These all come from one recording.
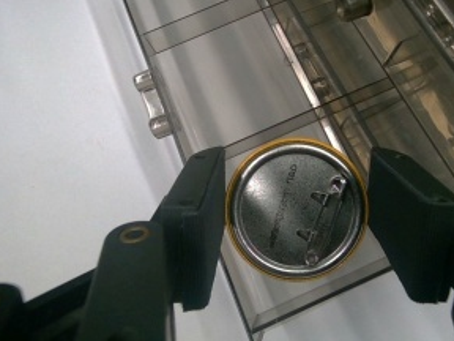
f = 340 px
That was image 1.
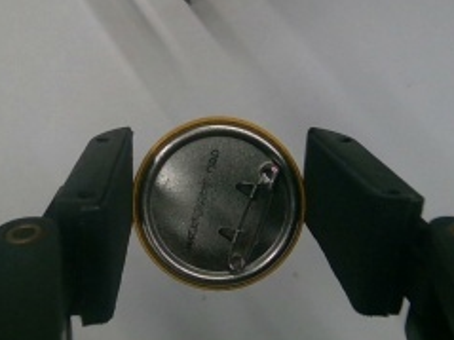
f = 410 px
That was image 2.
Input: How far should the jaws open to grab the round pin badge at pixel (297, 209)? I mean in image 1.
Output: Approx. 3.5 centimeters
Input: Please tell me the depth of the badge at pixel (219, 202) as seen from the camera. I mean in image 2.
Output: Approx. 8.6 centimeters
